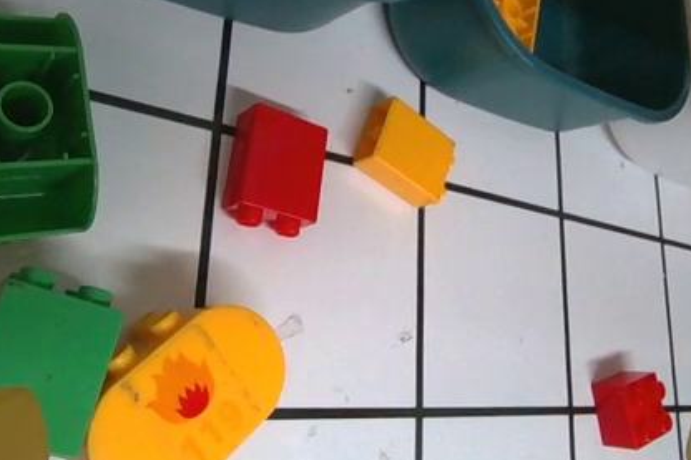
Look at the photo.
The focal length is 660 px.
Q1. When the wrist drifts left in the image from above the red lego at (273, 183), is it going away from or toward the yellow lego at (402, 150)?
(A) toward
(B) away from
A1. (B) away from

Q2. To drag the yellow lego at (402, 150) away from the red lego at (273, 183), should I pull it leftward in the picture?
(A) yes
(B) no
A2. (B) no

